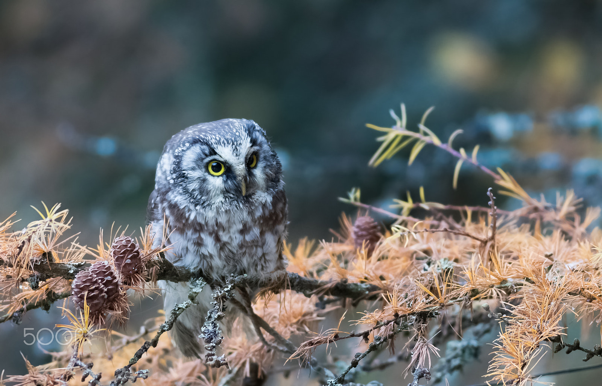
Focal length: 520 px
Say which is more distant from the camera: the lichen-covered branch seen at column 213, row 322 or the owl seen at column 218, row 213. The more distant is the owl.
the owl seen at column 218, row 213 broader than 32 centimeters no
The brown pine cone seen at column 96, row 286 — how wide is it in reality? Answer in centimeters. 3.1 centimeters wide.
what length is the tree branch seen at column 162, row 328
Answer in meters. Around 0.102 meters long.
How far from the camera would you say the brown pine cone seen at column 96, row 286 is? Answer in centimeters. Roughly 36.7 centimeters.
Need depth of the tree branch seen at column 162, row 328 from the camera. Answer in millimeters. The depth is 380 millimeters.
